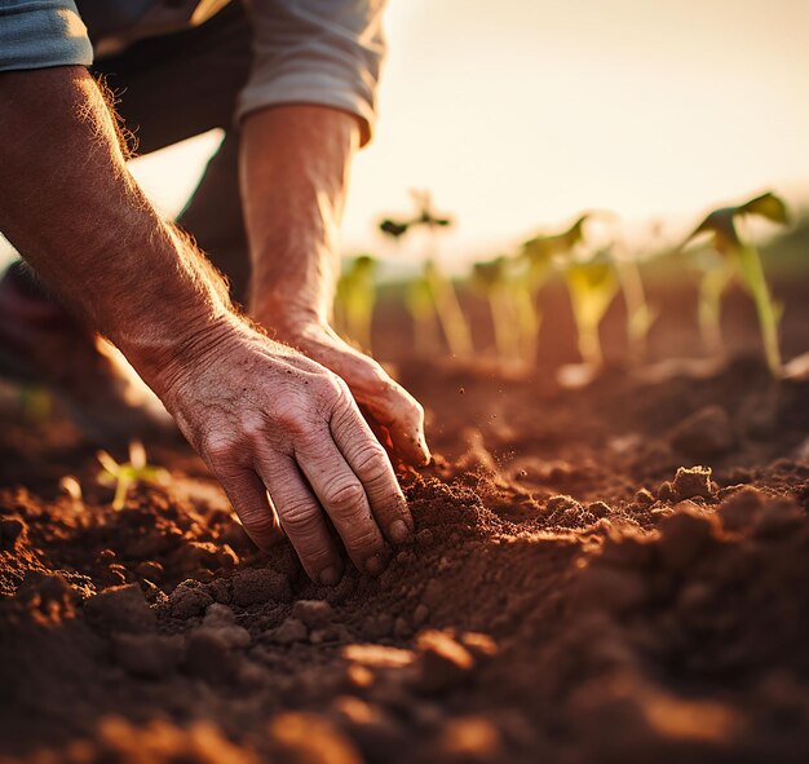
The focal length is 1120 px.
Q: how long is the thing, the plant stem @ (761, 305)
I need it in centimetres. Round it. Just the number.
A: 12
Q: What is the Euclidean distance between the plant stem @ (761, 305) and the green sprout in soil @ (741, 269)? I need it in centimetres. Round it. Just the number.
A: 4
